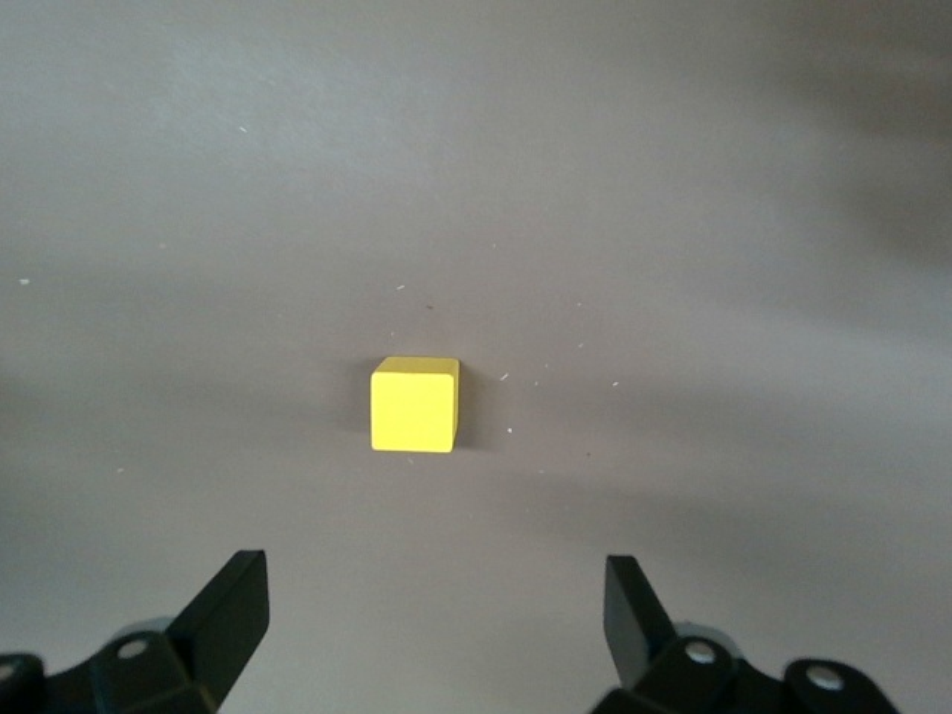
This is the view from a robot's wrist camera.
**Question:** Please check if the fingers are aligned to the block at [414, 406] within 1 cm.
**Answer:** nope

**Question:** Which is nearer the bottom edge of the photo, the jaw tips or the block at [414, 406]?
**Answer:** the jaw tips

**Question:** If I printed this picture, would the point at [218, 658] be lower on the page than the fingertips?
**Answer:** yep

